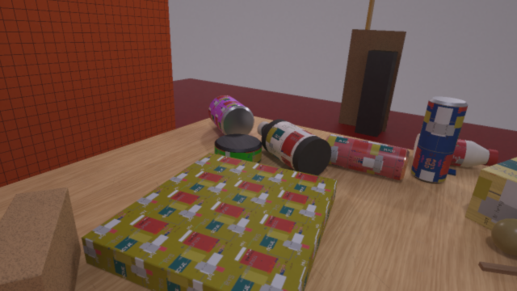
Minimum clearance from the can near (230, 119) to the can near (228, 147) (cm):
4.8
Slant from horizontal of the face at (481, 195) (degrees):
90
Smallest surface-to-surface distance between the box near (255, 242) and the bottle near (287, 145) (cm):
2.7
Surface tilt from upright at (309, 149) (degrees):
1
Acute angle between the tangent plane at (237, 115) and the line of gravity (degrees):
0
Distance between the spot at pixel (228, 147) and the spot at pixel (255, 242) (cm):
23.9
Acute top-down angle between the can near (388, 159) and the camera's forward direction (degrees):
64
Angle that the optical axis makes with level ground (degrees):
21
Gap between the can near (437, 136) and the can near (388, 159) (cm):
1.2
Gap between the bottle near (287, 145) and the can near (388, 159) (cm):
0.7
